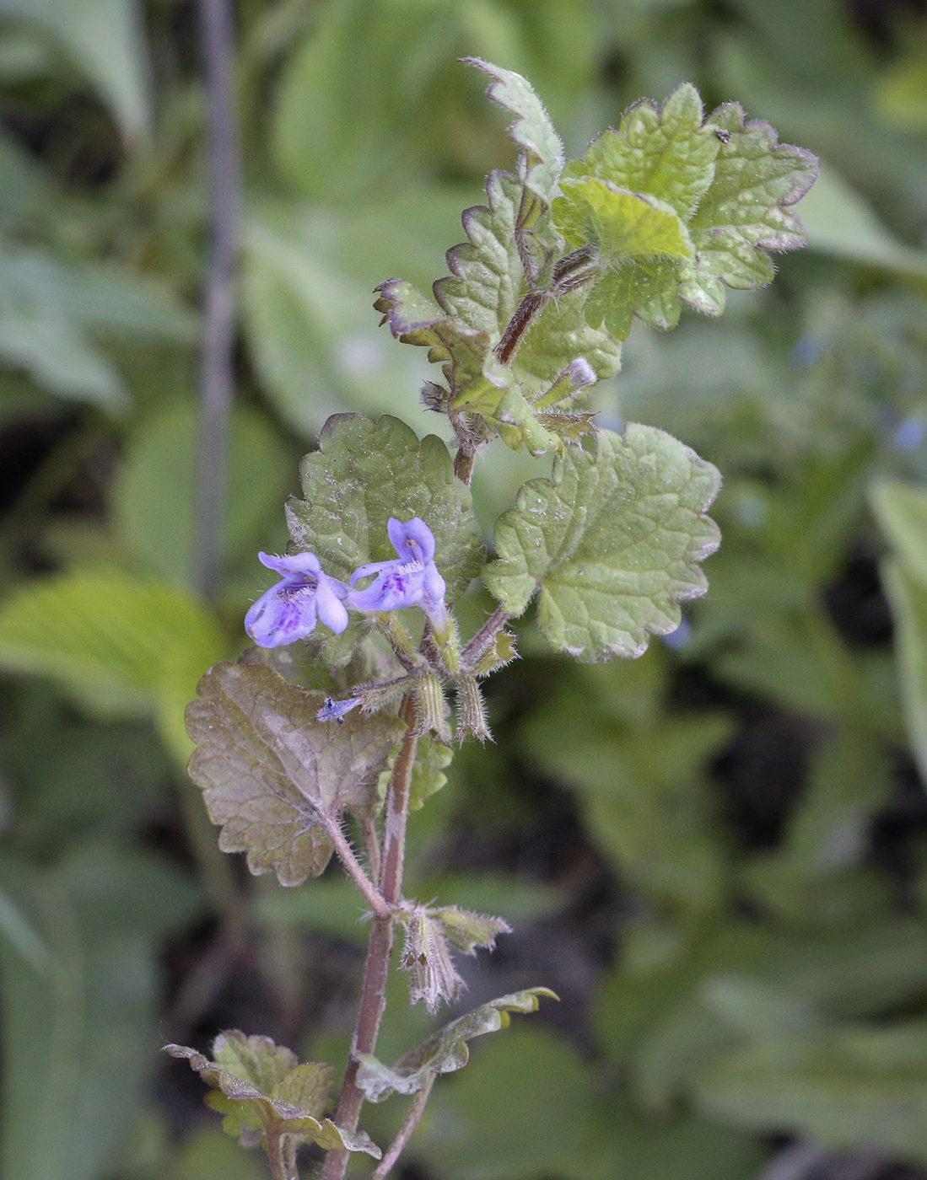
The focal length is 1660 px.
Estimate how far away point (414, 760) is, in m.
0.197
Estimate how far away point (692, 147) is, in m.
0.183
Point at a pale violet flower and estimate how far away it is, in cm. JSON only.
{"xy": [405, 575], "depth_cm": 17.5}
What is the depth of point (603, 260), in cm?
18.1
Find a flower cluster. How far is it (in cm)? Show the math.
Position in the image: (334, 598)
Endpoints: (245, 616), (436, 566)
Apparent size = sqrt((436 - 245)^2 + (616 - 566)^2) = 197 px
Physical size: about 2.1 cm
Distance = focal length * physical size / apparent size = 1660 * 2.1 / 197 = 17.7 cm
